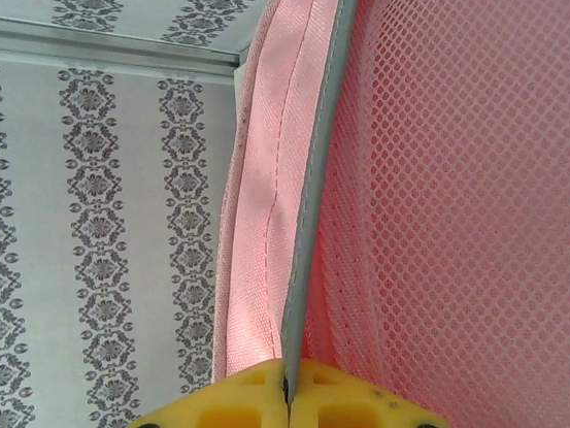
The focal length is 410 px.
1. Camera distance of the spot at pixel 10,412?
Approximately 0.519 meters
2. Could you check which is nearer to the camera, the spot at pixel 107,420 or the spot at pixel 515,242?
The spot at pixel 515,242
3. does the camera sit more than 2 meters from the spot at pixel 186,158
(yes/no)
No
4. What depth does the camera see the spot at pixel 196,342 at?
Approximately 0.652 meters
5. Along the viewing direction, how far away is the spot at pixel 130,221?
Approximately 0.598 meters
6. How far is the spot at pixel 227,62 from where the picture was taken?
Approximately 0.646 meters
7. What's the length of the vector from the spot at pixel 10,412 to the spot at pixel 107,420?
Approximately 0.125 meters
8. The spot at pixel 227,62 from the spot at pixel 186,158, distance?
Approximately 0.165 meters
